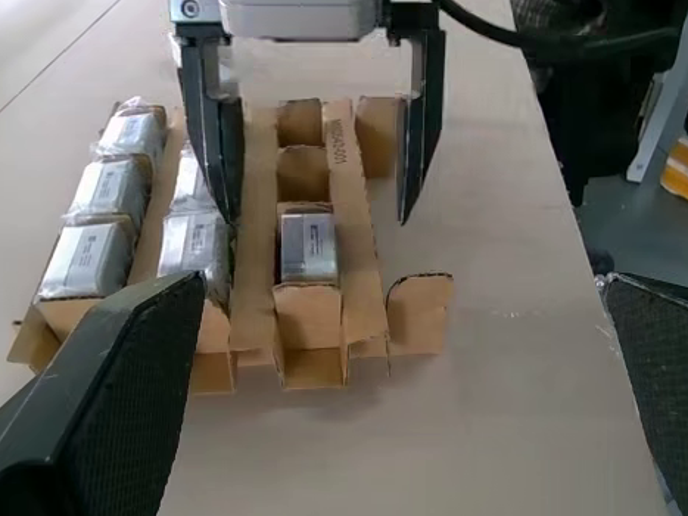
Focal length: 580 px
Which object lies further away from the lens, the cardboard divider tray at pixel 318,320 or point 124,441?
the cardboard divider tray at pixel 318,320
Which object lies further away from the lens, point 310,185 or point 232,366?
point 310,185
Which object lies further away from the lens, point 142,233 or point 123,316?
point 142,233
